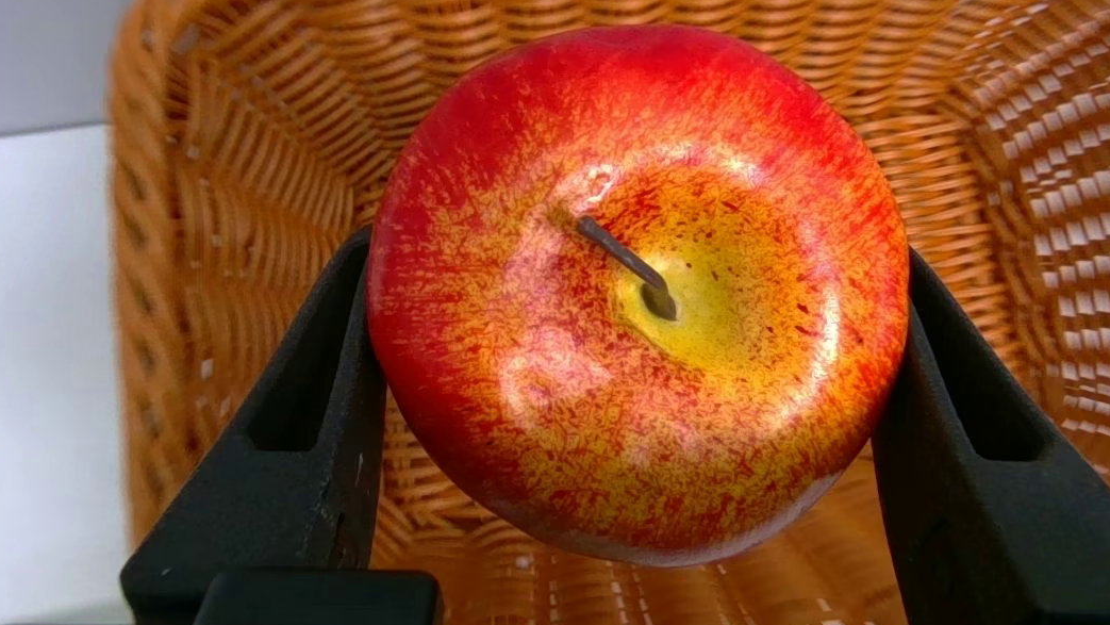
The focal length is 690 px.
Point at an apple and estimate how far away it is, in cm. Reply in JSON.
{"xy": [642, 395], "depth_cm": 7.9}
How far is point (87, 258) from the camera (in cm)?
23.6
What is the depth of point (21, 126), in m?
0.237
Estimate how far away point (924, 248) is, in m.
0.246
